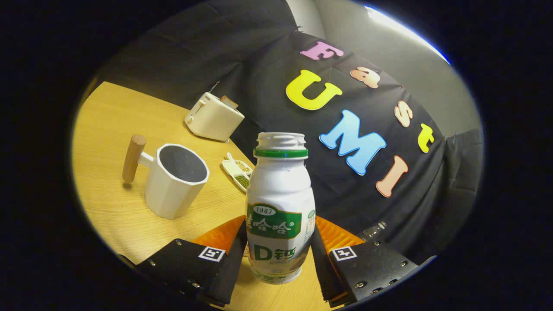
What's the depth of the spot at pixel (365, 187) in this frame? Approx. 68 centimetres.
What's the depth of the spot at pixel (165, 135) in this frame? Approx. 31 centimetres.
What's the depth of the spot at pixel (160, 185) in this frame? Approx. 12 centimetres.
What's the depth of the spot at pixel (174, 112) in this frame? Approx. 49 centimetres.
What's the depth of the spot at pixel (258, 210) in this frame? Approx. 9 centimetres.
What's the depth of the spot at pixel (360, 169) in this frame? Approx. 68 centimetres.
